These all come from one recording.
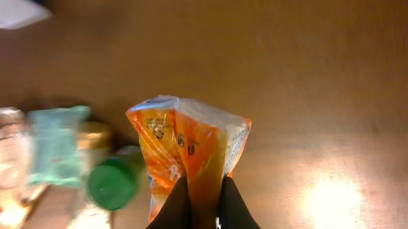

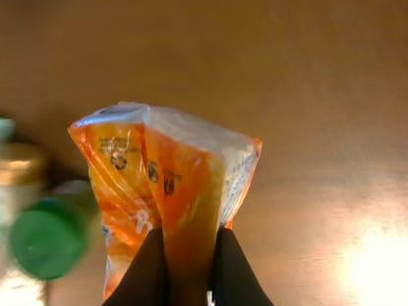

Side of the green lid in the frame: left.
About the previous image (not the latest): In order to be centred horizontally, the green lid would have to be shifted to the right.
